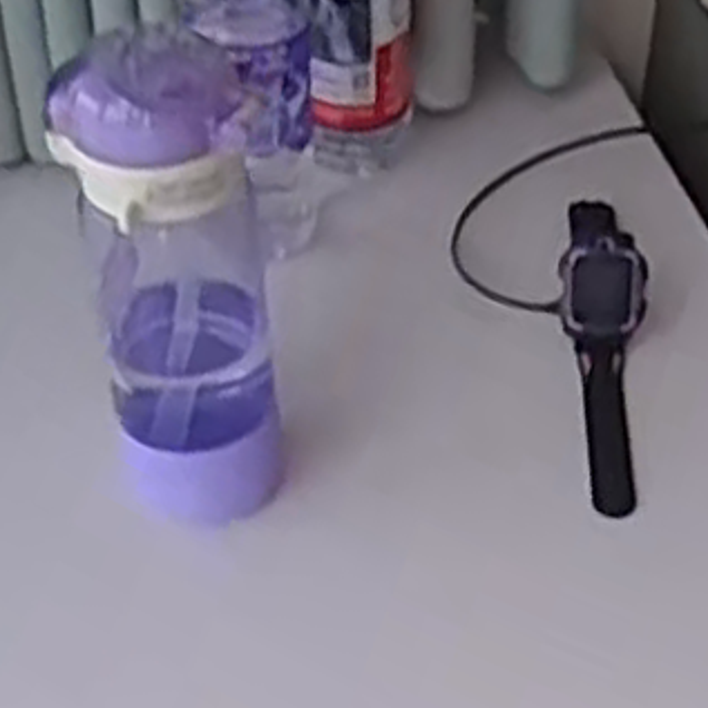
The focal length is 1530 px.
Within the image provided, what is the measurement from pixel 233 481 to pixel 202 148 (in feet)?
0.559

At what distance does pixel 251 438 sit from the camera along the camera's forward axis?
664mm

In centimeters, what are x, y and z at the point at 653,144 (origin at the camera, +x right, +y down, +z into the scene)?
(16.7, -11.7, 84.7)

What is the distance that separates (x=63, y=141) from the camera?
56.4 centimetres

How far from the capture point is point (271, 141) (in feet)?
2.483

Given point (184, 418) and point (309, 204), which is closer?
point (184, 418)

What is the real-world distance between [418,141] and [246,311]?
269 millimetres

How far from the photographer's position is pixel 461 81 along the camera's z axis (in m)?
0.902

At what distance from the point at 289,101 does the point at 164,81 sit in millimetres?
194

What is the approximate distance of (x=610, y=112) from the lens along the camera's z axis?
0.877 m

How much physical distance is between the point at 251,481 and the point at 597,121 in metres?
0.332

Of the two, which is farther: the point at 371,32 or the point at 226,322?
the point at 371,32

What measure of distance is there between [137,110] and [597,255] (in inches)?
10.48

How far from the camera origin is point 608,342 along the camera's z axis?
0.740 m

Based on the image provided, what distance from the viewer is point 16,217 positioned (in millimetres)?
844

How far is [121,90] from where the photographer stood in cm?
55.1

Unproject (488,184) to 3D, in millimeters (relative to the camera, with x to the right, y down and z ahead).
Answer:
(75, -94, 848)

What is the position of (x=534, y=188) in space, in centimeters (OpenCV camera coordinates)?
(10.0, -9.1, 83.9)

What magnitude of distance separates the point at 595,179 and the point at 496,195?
0.056 m

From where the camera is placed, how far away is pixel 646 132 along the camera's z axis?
851mm
